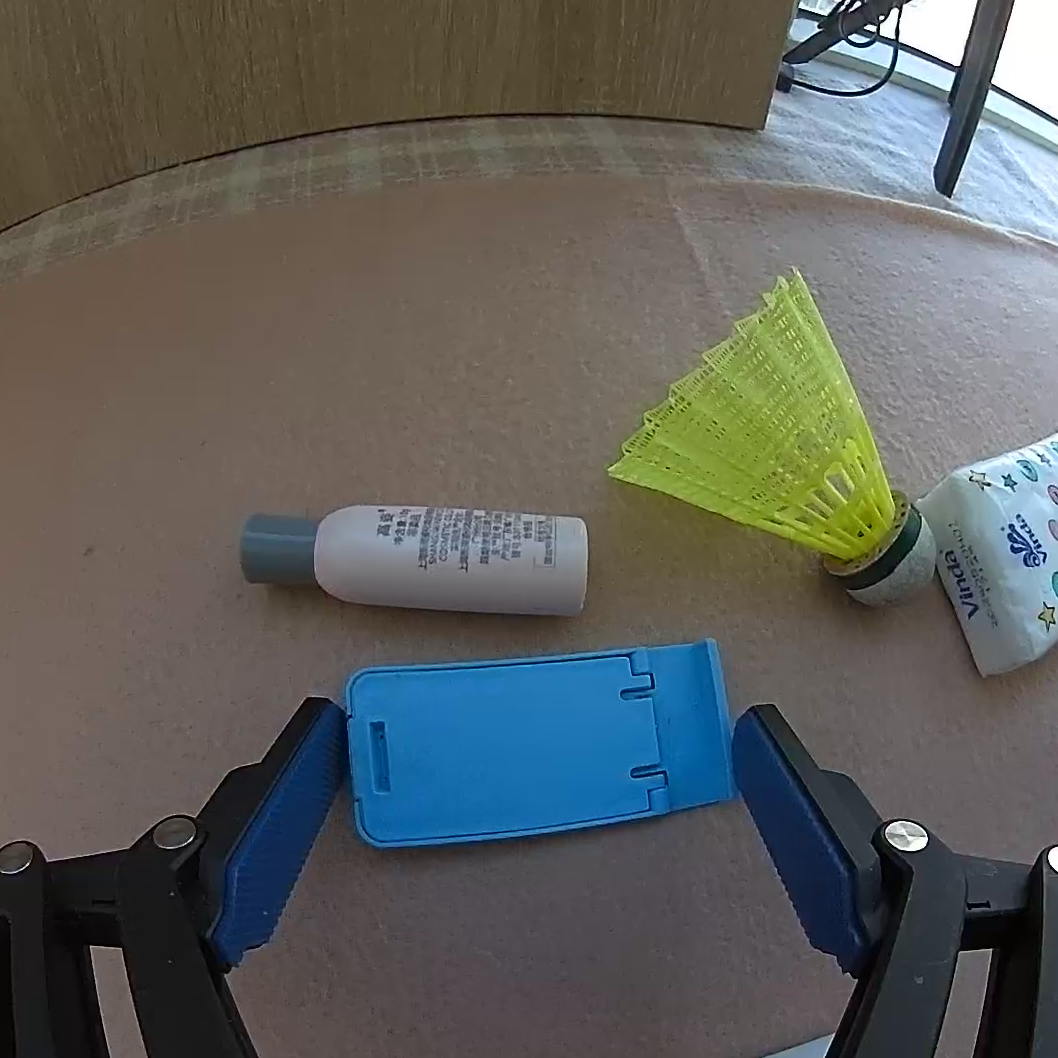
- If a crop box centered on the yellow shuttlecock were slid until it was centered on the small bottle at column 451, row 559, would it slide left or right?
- left
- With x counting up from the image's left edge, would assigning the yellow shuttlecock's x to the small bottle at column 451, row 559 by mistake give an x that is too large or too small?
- too large
